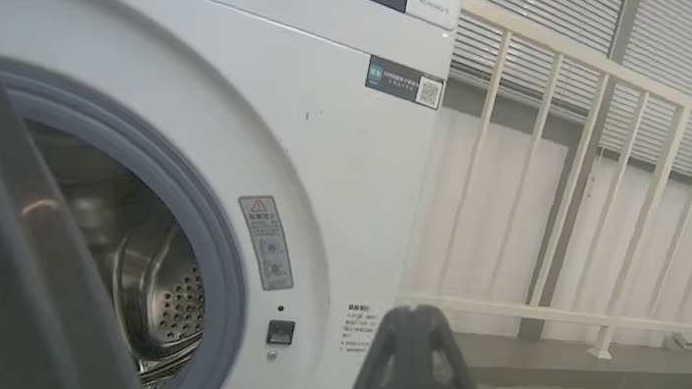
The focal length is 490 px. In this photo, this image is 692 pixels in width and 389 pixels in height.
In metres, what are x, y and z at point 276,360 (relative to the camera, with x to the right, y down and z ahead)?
(-0.051, 0.124, 0.369)

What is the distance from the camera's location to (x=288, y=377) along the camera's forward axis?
0.374 meters

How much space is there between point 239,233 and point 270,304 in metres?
0.057

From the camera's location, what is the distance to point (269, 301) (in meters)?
0.358

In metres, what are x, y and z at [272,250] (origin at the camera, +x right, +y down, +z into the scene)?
(-0.050, 0.039, 0.349)

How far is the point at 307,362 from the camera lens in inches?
14.60

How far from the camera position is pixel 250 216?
34.4 cm

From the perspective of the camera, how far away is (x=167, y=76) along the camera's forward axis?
12.72 inches

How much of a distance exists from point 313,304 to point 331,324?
0.020m

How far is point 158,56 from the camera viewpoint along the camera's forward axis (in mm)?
320

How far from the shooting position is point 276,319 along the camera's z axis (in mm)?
361

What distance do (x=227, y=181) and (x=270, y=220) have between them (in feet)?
0.123

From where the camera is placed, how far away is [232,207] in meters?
0.343

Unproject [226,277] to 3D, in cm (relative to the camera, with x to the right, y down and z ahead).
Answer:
(-8.1, 5.8, 35.1)

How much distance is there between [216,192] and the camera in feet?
1.120
